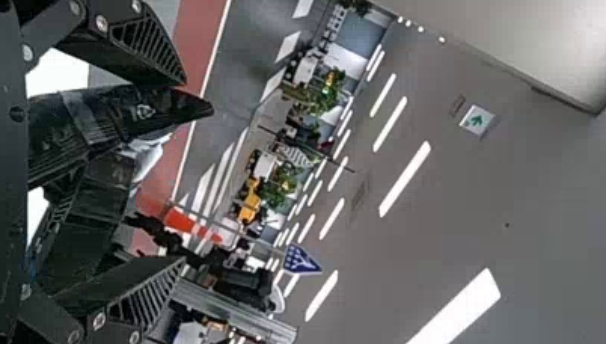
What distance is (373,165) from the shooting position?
6.58m

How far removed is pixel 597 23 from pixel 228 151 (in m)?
5.35

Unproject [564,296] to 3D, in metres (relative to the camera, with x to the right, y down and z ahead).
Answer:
(1.383, 0.659, 1.712)

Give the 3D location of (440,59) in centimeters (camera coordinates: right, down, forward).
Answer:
(233.8, -190.8, 551.2)

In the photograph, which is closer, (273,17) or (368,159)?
(273,17)

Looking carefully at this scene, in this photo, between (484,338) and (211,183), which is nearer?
(484,338)

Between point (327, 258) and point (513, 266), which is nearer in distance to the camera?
point (513, 266)

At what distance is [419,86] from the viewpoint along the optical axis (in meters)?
6.00

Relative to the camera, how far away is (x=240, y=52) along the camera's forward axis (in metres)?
4.08

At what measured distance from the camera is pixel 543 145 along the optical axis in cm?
233.0

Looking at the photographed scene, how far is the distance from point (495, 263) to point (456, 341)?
0.62 metres

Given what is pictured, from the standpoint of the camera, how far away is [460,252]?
2.71 m

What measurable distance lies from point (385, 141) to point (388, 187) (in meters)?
1.66

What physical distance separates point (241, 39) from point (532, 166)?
3267 mm

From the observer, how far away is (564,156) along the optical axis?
2.12m

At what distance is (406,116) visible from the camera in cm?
596.4

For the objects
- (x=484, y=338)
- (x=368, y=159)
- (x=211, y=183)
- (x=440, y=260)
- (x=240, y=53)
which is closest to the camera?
(x=484, y=338)

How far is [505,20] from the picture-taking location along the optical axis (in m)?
1.87

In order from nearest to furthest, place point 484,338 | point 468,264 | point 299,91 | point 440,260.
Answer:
point 484,338 → point 468,264 → point 440,260 → point 299,91

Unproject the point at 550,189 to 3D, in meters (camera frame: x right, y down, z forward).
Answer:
(1.608, 0.113, 2.101)

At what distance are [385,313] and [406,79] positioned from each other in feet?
17.57

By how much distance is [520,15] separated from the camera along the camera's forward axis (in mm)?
1847

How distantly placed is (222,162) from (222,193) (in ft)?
5.28
